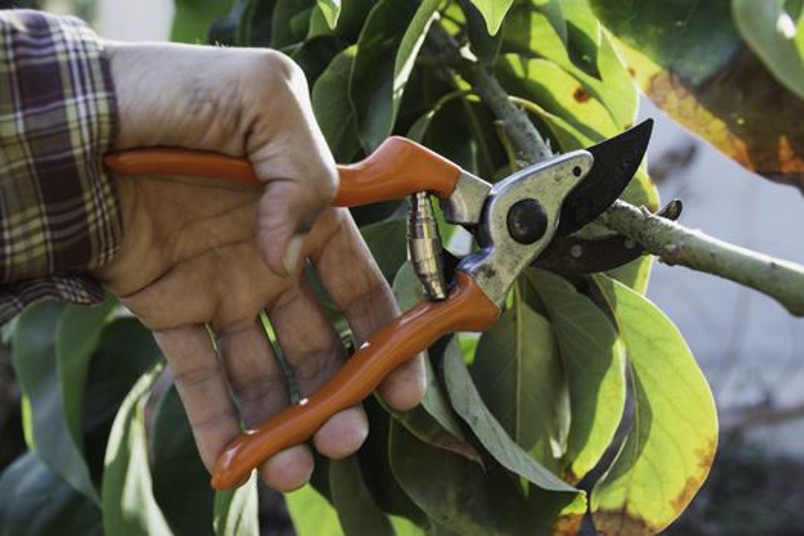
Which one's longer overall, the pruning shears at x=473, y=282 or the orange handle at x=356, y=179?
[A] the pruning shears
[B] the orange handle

[A]

